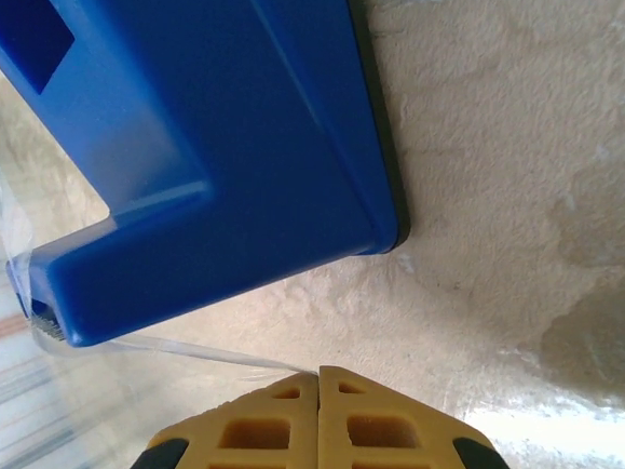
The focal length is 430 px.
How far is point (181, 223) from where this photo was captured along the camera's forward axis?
64 millimetres

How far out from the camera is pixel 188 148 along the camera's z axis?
0.212ft

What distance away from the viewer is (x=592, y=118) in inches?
2.54

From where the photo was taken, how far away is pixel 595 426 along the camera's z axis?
0.257 ft

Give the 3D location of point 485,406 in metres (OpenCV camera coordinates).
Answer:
(0.039, 0.039, 0.095)

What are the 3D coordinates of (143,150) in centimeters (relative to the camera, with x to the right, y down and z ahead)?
(-2.8, -1.4, 7.1)

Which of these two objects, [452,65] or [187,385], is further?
[187,385]

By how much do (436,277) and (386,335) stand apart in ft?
0.08

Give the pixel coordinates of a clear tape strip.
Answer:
(209, 353)

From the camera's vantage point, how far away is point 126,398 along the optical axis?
1.178ft

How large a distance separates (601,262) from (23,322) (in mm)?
932

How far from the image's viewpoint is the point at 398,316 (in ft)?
0.35

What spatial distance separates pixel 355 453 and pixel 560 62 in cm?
6.7

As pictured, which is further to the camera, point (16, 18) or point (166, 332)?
point (166, 332)

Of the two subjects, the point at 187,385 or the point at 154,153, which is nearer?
the point at 154,153

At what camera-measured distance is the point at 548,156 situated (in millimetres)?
70

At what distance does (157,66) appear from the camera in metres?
0.06
